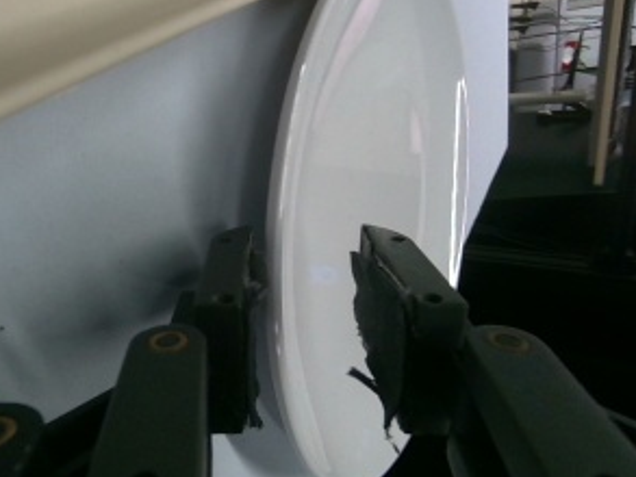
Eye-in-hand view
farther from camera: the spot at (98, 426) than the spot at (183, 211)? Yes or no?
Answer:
no
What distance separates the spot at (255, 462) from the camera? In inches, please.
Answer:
~5.8 in
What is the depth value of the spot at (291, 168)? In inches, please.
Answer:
~4.7 in
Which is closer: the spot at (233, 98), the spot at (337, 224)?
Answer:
the spot at (233, 98)
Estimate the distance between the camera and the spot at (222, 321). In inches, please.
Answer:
~2.8 in
